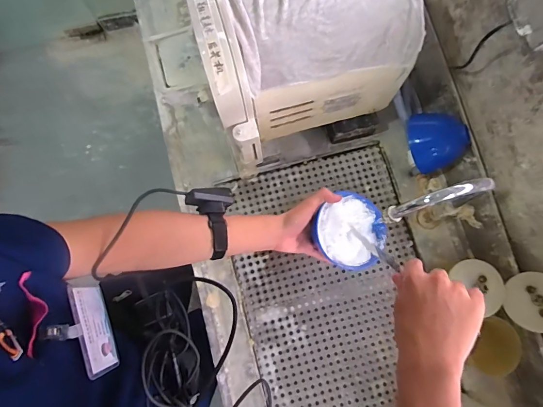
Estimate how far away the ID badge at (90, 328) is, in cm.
41.3
